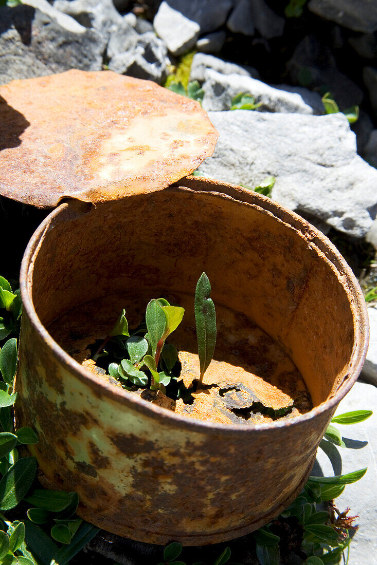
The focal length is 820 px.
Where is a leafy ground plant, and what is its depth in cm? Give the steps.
Pixel: (152, 346)
Edge pixels: (110, 374), (214, 309)
Size in the image = sqrt((214 - 110)^2 + (374 - 309)^2) = 123 px
True size: about 3.7 cm
Distance = focal length * true size / size in the image = 820 * 3.7 / 123 = 24.7 cm
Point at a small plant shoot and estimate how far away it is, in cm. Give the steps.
Pixel: (204, 323)
Edge pixels: (200, 385), (203, 272)
Size in the image = sqrt((203 - 200)^2 + (385 - 272)^2) = 113 px
True size: about 3.4 cm
Distance = focal length * true size / size in the image = 820 * 3.4 / 113 = 24.7 cm
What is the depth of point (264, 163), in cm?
32.8
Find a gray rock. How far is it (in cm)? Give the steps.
Pixel: (259, 92)
Edge pixels: (203, 87), (322, 106)
Size in the image = sqrt((322 - 203)^2 + (106 - 87)^2) = 121 px
True size: about 5.5 cm
Distance = focal length * true size / size in the image = 820 * 5.5 / 121 = 37.3 cm
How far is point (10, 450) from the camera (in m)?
0.22
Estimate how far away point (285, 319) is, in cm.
27.6
